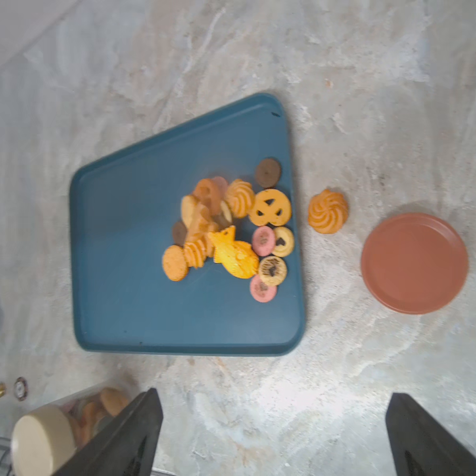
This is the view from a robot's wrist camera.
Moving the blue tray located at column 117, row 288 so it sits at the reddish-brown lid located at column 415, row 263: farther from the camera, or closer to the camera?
Closer

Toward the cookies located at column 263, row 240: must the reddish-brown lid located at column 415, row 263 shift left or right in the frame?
Left

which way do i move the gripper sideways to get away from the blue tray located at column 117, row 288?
Right

